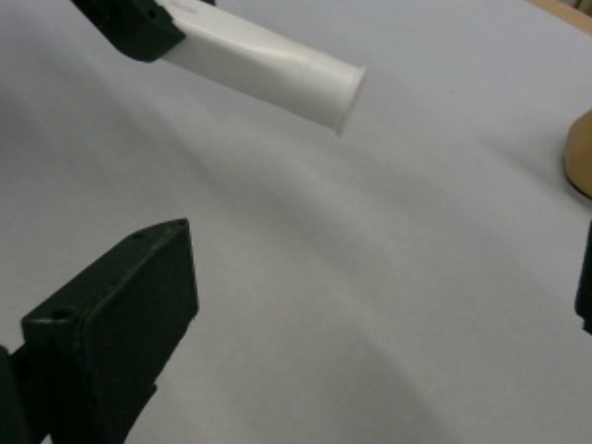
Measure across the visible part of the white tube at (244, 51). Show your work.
Real size ≈ 2.3 cm
Opposite edges: (230, 86), (255, 25)
Apparent size = √((255 − 230)² + (86 − 25)²) = 66 px
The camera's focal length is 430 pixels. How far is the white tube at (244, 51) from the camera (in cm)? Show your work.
Depth = focal length × real size / apparent size = 430 × 2.3 / 66 = 15.0 cm
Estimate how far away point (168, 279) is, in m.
0.079
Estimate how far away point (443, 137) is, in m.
0.243
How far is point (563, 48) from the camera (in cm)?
33.5
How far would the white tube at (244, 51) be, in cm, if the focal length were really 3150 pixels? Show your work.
Depth = focal length × real size / apparent size = 3150 × 2.3 / 66 = 109.8 cm
